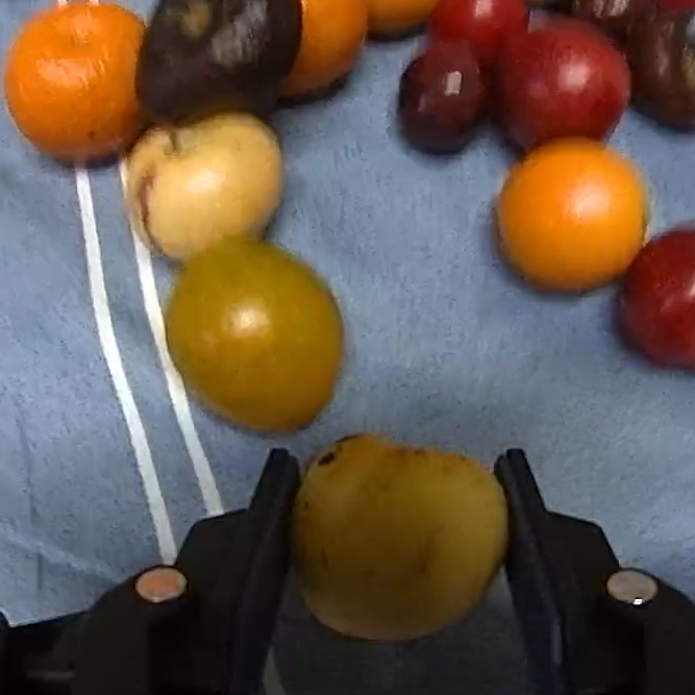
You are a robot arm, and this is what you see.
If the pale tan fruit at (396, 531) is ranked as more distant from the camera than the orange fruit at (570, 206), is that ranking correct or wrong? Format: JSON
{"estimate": "wrong"}

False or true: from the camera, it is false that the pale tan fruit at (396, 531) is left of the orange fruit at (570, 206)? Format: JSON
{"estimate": "false"}

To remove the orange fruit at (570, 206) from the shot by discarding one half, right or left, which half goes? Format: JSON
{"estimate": "right"}

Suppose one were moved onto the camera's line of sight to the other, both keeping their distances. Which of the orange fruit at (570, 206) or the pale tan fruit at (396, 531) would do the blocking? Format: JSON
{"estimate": "the pale tan fruit"}

